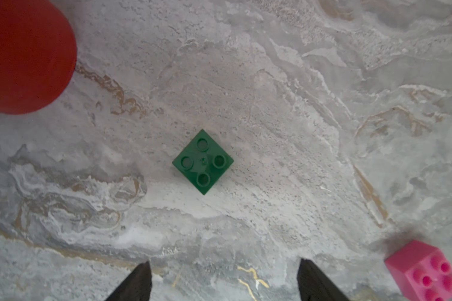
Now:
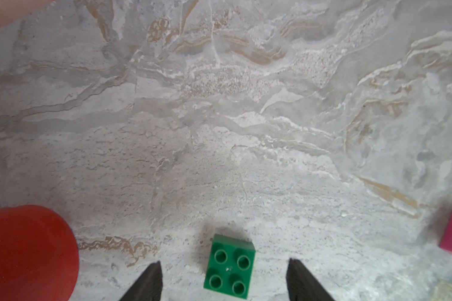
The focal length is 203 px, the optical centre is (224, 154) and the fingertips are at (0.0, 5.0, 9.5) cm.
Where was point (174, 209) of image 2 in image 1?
[179, 89]
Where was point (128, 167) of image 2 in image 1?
[157, 27]
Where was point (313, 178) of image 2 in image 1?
[314, 140]
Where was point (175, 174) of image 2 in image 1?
[196, 60]
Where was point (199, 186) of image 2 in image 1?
[212, 85]
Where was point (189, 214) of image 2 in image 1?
[190, 102]
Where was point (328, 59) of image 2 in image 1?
[387, 48]
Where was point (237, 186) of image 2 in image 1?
[245, 105]
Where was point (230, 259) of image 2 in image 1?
[208, 153]
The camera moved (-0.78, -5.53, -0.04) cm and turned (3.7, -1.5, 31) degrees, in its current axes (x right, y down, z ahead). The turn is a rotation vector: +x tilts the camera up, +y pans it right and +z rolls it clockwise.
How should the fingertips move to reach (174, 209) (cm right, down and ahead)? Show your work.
In image 1: (179, 89)
Lens distortion: small, but non-square pixels can throw off triangulation
Depth by eye ≈ 16.5 cm
Right of the camera ≈ -4.1 cm
Down from the camera ≈ 4.1 cm
From the fingertips = (right, down, depth) − fingertips = (-4.1, 4.1, 16.5) − (0.0, 5.0, 9.5) = (-4.1, -0.9, 7.0) cm
Would the fingertips close on that exact spot? no
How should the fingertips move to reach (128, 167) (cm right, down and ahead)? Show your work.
In image 1: (157, 27)
Lens distortion: small, but non-square pixels can throw off triangulation
Depth by eye ≈ 16.9 cm
Right of the camera = (x − centre x) × depth / focal length = (128 − 224) × 16.9 / 203 = -8.0 cm
Down from the camera = (y − centre y) × depth / focal length = (167 − 154) × 16.9 / 203 = 1.1 cm
From the fingertips = (right, down, depth) − fingertips = (-8.0, 1.1, 16.9) − (0.0, 5.0, 9.5) = (-8.0, -3.9, 7.4) cm
Would the fingertips close on that exact spot? no
